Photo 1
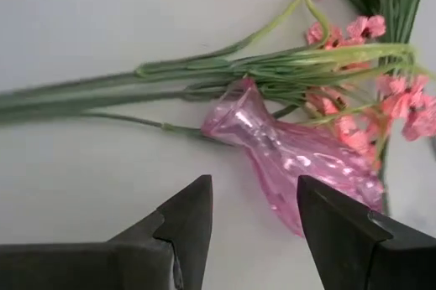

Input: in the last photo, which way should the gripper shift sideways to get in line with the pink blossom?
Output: Right.
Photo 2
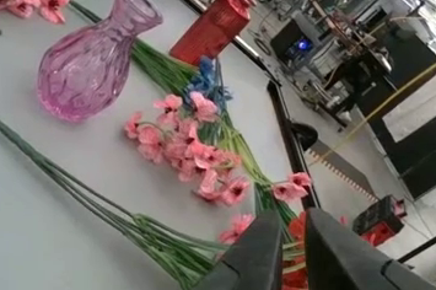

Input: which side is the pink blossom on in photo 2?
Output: Left.
